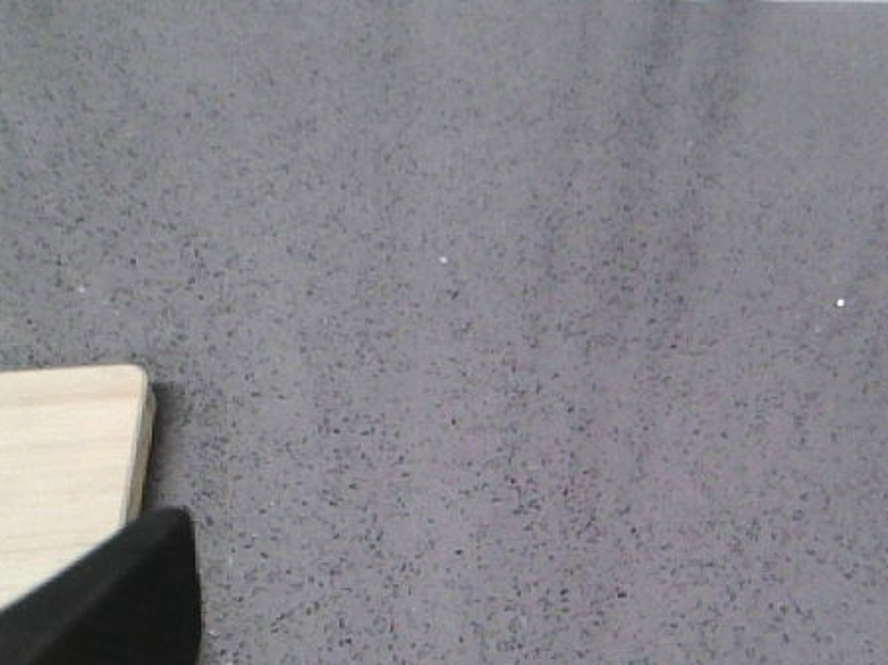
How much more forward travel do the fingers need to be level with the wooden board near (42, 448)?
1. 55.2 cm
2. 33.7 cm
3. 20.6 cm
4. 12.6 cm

3

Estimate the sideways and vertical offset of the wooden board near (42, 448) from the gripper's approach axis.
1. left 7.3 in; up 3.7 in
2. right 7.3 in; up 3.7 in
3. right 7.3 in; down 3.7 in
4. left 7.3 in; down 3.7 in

4

